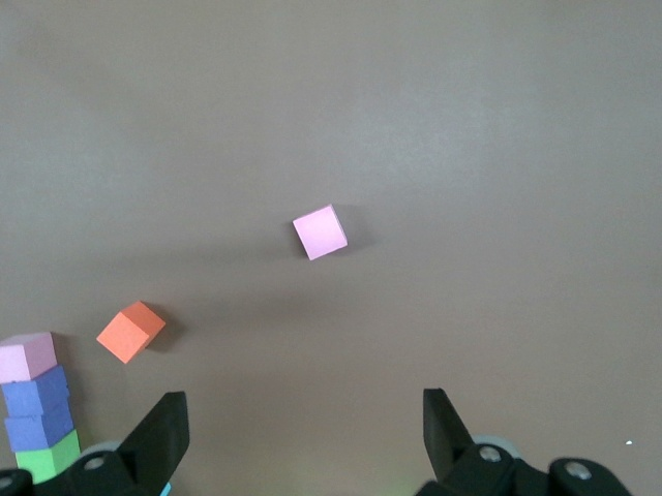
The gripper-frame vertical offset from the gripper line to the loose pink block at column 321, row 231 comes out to 0.037 m up.
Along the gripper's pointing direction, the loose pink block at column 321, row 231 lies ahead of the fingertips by 0.422 m.
